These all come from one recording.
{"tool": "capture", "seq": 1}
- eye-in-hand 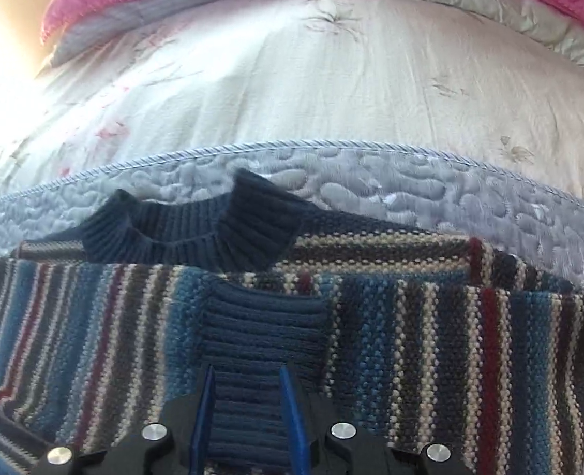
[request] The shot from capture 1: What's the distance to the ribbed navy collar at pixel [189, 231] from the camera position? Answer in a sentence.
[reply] The ribbed navy collar at pixel [189, 231] appears at a camera distance of 8.8 in.
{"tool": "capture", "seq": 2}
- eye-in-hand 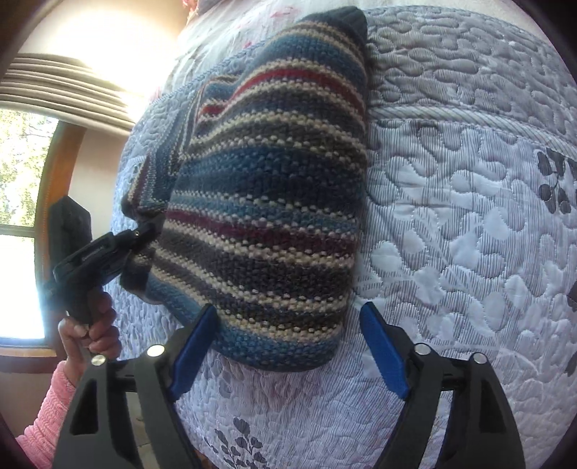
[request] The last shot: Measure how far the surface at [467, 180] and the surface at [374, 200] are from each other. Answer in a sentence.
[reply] The surface at [467, 180] and the surface at [374, 200] sit about 2.8 in from each other.
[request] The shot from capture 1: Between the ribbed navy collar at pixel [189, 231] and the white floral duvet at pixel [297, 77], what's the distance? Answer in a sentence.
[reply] The direct distance between the ribbed navy collar at pixel [189, 231] and the white floral duvet at pixel [297, 77] works out to 7.6 in.
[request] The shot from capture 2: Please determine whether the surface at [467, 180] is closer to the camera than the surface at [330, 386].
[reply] Yes
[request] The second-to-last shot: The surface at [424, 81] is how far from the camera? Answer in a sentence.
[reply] Along the camera's viewing axis, the surface at [424, 81] is 11.3 in out.
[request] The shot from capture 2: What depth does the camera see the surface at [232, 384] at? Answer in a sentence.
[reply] The z-distance from the camera to the surface at [232, 384] is 8.2 in.
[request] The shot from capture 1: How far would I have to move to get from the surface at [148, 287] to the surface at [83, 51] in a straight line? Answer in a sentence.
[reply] The actual distance between the surface at [148, 287] and the surface at [83, 51] is close to 26.1 in.
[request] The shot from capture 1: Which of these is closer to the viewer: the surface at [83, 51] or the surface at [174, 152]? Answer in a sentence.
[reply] Measured from the camera, the closer of the surface at [83, 51] and the surface at [174, 152] is the surface at [174, 152].
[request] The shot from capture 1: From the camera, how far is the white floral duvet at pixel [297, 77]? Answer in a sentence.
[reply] The camera is separated from the white floral duvet at pixel [297, 77] by 11.6 in.
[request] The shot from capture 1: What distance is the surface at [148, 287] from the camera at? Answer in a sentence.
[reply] Along the camera's viewing axis, the surface at [148, 287] is 7.5 in out.
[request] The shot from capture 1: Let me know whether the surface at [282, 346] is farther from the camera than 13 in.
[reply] No
